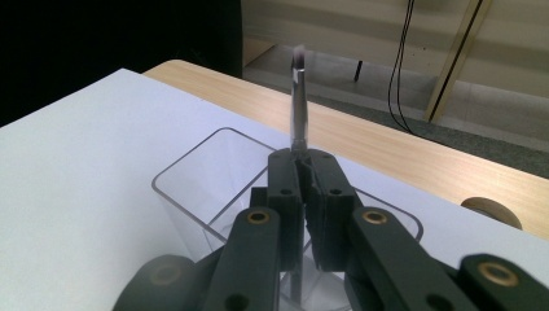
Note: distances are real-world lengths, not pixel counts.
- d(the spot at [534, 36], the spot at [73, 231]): 55.5 in
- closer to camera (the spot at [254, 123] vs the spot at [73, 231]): the spot at [73, 231]
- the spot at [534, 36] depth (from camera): 38.8 in
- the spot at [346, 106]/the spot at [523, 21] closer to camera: the spot at [523, 21]
